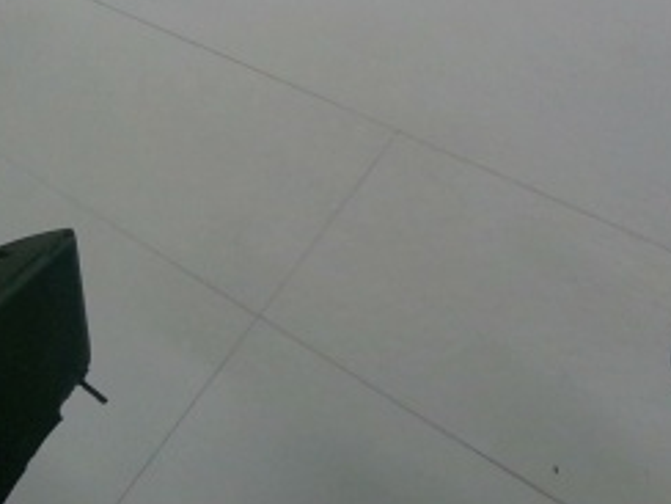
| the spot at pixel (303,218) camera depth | 22.3 cm |
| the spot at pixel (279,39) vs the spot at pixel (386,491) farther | the spot at pixel (279,39) |
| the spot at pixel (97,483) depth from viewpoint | 18.3 cm |
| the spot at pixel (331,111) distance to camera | 24.7 cm |
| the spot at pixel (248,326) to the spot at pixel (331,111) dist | 9.8 cm |
